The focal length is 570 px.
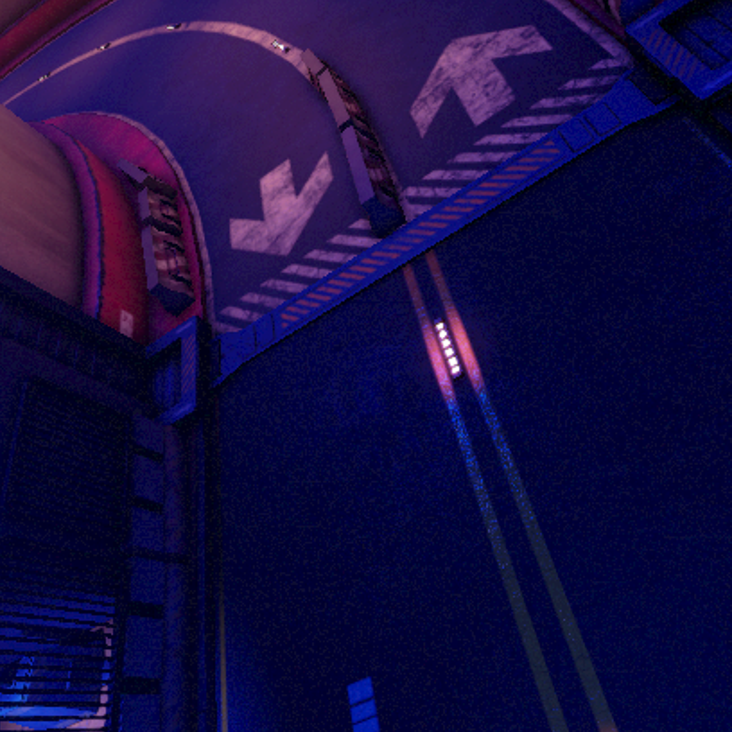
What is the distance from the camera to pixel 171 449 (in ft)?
35.3

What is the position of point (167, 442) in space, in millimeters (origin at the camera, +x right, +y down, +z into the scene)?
(-3506, 1380, 10849)

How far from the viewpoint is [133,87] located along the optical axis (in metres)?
24.2

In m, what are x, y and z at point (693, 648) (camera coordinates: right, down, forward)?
(3.23, 2.78, 5.31)

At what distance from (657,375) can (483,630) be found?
3709mm

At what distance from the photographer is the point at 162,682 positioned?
826cm

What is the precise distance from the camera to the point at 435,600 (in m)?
7.11

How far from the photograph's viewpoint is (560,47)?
34.7 feet

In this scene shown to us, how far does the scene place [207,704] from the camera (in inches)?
323

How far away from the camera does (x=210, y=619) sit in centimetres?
897

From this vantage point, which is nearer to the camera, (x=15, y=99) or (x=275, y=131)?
(x=275, y=131)

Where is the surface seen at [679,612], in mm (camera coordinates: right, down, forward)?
(3201, 2514, 5515)

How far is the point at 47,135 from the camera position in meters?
22.0

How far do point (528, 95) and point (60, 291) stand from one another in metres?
10.5

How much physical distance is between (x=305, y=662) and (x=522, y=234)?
7.03 meters

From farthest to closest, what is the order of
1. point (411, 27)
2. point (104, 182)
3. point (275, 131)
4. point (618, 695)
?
point (104, 182)
point (275, 131)
point (411, 27)
point (618, 695)

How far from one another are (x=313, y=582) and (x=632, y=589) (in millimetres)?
4381

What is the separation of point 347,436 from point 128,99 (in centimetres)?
2069

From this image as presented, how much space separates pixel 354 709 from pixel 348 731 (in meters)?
0.23

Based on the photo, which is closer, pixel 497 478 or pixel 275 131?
pixel 497 478

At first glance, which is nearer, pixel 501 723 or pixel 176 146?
pixel 501 723

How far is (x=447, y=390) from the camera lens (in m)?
8.47

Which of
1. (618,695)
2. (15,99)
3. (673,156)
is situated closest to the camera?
(618,695)
